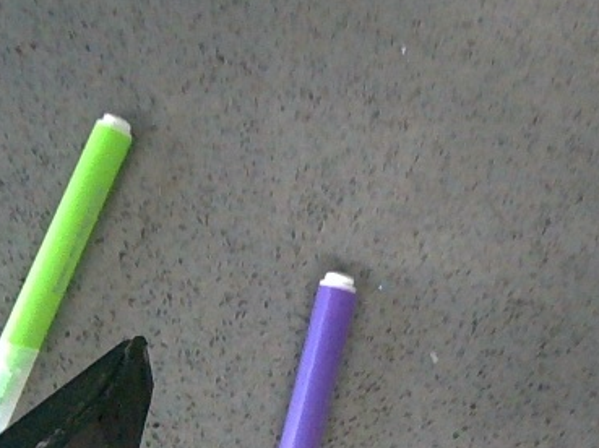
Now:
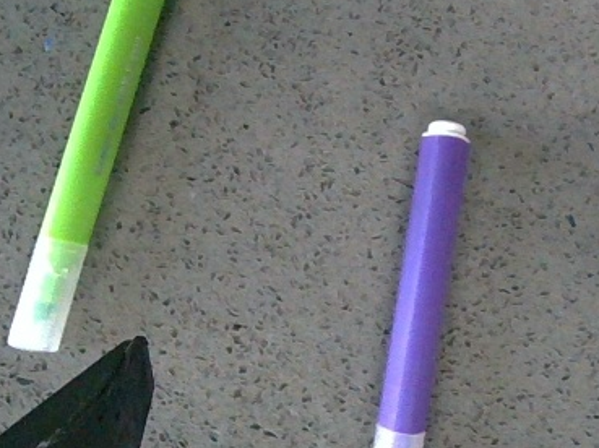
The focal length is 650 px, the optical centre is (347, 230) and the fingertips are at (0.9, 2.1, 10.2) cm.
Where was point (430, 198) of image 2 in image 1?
[321, 330]
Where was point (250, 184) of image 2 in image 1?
[179, 308]
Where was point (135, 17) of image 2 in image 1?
[101, 165]
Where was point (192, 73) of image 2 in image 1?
[141, 214]
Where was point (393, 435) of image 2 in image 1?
out of view
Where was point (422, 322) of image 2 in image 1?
[307, 430]
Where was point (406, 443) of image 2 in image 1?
out of view
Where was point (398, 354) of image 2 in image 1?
out of view
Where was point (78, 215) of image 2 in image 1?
[35, 323]
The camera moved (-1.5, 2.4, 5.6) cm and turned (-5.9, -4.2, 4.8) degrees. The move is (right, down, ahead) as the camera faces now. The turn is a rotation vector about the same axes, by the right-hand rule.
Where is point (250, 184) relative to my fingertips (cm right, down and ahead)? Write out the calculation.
In image 1: (179, 308)
Lens distortion: small
With the camera's turn undone = (179, 308) rotated by (5.9, 4.2, -4.8) degrees = (234, 252)
Parallax in y = 252 - 184 = 68 px
Pixels from centre = 252 - 230 = 22 px
Depth = (focal length × move down - pixels from centre × move ahead) / parallax = (650 × 2.4 - 22 × 5.6) / 68 = (1560 - 123.2) / 68 = 1436.8 / 68 = 21.1 cm
Right of the camera = (x - centre x) × depth / focal length = (250 - 347) × 21.1 / 650 = -3.1 cm
Down from the camera = (y - centre y) × depth / focal length = (184 - 230) × 21.1 / 650 = -1.5 cm
Offset = (right, down, depth) - fingertips = (-3.1, -1.5, 21.1) - (0.9, 2.1, 10.2) = (-4.0, -3.6, 10.9) cm
Between the fingers? no
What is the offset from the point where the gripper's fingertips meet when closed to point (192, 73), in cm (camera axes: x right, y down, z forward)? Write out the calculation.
In image 1: (141, 214)
Lens distortion: small
With the camera's turn undone = (141, 214) rotated by (5.9, 4.2, -4.8) degrees = (188, 163)
Parallax in y = 163 - 73 = 90 px
Pixels from centre = 163 - 230 = -67 px
Depth = (focal length × move down - pixels from centre × move ahead) / parallax = (650 × 2.4 - (-67) × 5.6) / 90 = (1560 - (-375.2)) / 90 = 1935.2 / 90 = 21.5 cm
Right of the camera = (x - centre x) × depth / focal length = (192 - 347) × 21.5 / 650 = -5.1 cm
Down from the camera = (y - centre y) × depth / focal length = (73 - 230) × 21.5 / 650 = -5.2 cm
Offset = (right, down, depth) - fingertips = (-5.1, -5.2, 21.5) - (0.9, 2.1, 10.2) = (-6.0, -7.3, 11.3) cm
Between the fingers? no
